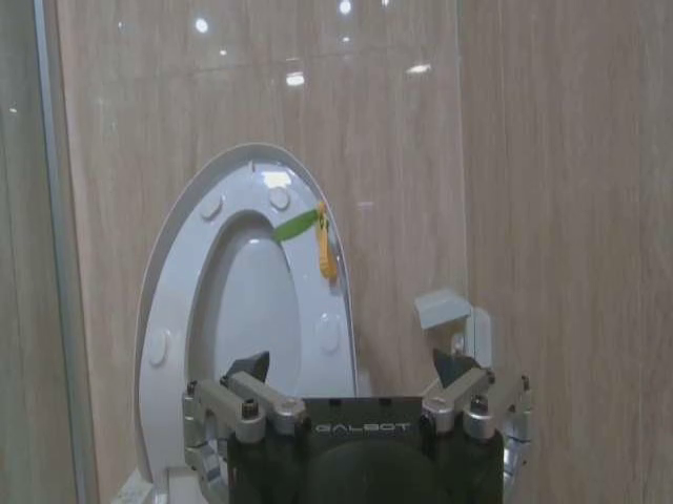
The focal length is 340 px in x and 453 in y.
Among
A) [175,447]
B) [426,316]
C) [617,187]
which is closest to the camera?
[617,187]

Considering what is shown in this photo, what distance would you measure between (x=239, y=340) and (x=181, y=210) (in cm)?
22.3

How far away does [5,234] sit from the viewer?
2.630ft

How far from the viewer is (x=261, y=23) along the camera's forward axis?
893 mm

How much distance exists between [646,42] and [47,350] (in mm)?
1261

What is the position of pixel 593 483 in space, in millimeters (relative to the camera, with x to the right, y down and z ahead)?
(314, 211, 414)

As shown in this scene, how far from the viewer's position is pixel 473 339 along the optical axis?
73.2 cm

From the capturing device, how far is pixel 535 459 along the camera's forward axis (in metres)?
0.553

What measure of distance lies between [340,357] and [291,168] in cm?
29.3

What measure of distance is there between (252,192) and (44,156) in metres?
0.681

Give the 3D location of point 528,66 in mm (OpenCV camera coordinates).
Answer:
(304, -229, 541)

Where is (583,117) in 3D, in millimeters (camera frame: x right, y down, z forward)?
(302, -130, 417)

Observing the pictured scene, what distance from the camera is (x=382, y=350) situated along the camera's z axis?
0.903 metres

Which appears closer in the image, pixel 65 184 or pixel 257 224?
pixel 257 224

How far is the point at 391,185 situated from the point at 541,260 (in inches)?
17.36

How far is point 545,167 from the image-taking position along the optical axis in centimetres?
50.1

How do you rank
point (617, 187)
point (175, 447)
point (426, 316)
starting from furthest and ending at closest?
point (426, 316)
point (175, 447)
point (617, 187)

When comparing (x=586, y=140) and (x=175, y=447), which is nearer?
(x=586, y=140)

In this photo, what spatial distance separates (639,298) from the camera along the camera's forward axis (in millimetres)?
340

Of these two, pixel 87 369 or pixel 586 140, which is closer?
pixel 586 140

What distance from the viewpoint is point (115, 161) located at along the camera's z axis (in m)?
0.935

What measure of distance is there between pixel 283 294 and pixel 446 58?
623 mm

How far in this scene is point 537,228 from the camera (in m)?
0.526
